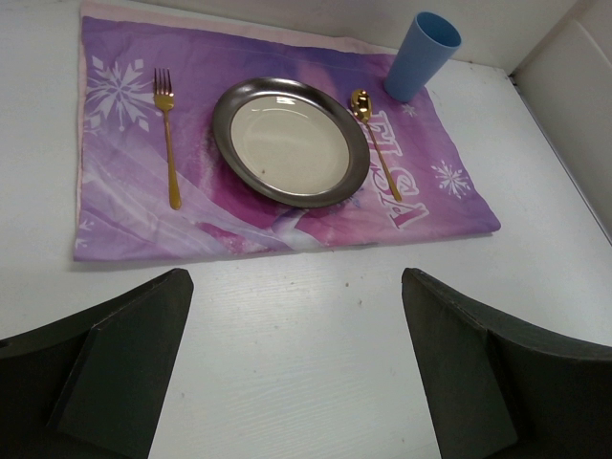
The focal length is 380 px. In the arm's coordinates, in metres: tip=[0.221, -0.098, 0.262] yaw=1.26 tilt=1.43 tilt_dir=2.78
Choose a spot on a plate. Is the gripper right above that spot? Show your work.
Plate: at (290, 141)
Spot straight below the gripper: (218, 380)
Error right in the picture: about 0.062 m
Error up in the picture: about 0.318 m
Picture right, in the arm's axes = (cos(yaw), sin(yaw)) = (cos(1.26), sin(1.26)) = (0.306, 0.952)
Picture up, in the arm's axes = (-sin(yaw), cos(yaw)) = (-0.952, 0.306)
Move = error right * picture right + error up * picture up = 0.062 * (0.306, 0.952) + 0.318 * (-0.952, 0.306) = (-0.284, 0.156) m
New position = tip + move = (0.221, -0.098) + (-0.284, 0.156) = (-0.063, 0.058) m
Length of the move = sqrt((-0.284)^2 + 0.156^2) = 0.324 m
Lined up (within 0.02 m)? 0.324 >= 0.02, so no
